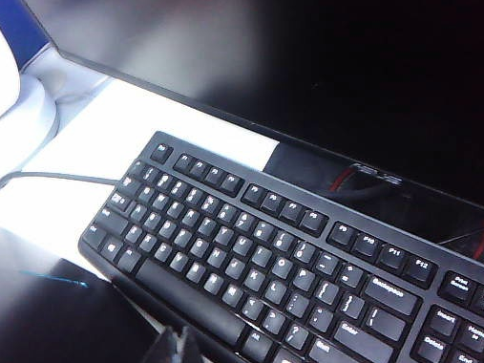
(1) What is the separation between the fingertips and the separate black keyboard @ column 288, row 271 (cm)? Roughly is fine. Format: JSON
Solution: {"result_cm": 25}
